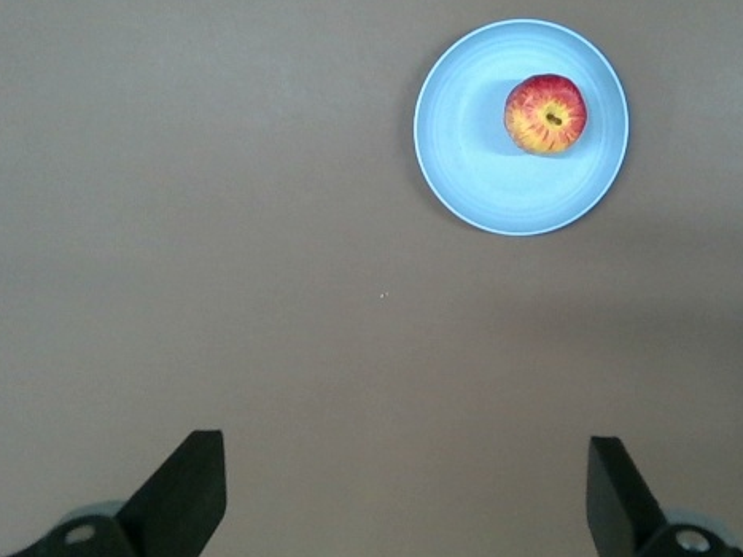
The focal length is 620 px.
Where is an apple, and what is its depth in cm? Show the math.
Pixel: (544, 109)
Edge pixels: (505, 113), (586, 113)
Size in the image = 586 - 505 = 81 px
Physical size ≈ 7.0 cm
Depth = focal length · physical size / size in the image = 620 · 7.0 / 81 = 53.6 cm
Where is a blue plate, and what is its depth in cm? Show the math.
Pixel: (506, 191)
Edge pixels: (521, 19), (521, 234)
Size in the image = 234 - 19 = 215 px
Physical size ≈ 19.9 cm
Depth = focal length · physical size / size in the image = 620 · 19.9 / 215 = 57.4 cm
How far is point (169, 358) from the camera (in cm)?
65.2
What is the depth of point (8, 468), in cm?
68.1
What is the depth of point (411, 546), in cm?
67.7
